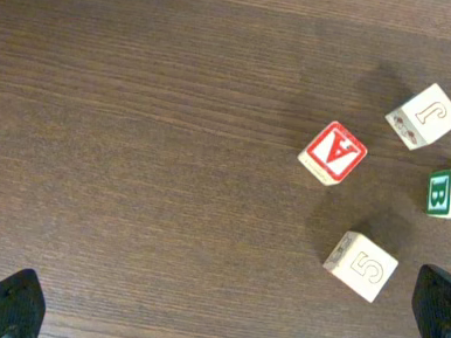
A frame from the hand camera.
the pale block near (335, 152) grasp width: 36 millimeters
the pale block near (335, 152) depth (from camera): 243 millimeters
